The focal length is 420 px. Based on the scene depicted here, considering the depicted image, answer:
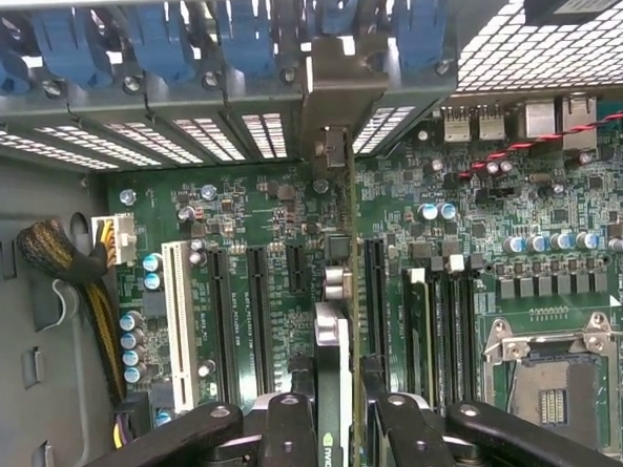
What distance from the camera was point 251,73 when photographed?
10.6 cm

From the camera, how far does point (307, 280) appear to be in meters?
0.220

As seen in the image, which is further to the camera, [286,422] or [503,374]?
[503,374]

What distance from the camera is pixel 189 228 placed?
0.715 ft

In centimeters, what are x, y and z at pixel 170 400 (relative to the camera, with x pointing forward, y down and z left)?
(21.5, 8.7, 7.3)

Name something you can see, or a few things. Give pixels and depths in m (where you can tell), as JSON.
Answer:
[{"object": "motherboard", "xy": [256, 226], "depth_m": 0.219}, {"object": "gpu", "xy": [332, 403]}]

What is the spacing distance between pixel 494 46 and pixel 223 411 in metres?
0.137

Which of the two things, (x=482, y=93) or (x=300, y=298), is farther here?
(x=300, y=298)

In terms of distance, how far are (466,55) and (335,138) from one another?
53 mm

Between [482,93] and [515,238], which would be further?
[515,238]

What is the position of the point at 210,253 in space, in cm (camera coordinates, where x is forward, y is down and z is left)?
(21.5, 1.0, 5.2)

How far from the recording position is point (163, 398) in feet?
0.707

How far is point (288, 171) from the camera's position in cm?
21.9

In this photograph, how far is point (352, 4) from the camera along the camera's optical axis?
9.8 cm

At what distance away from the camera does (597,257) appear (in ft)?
0.734

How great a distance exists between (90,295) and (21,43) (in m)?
0.125

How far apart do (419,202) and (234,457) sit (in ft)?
0.538

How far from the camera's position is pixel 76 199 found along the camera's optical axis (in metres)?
0.198
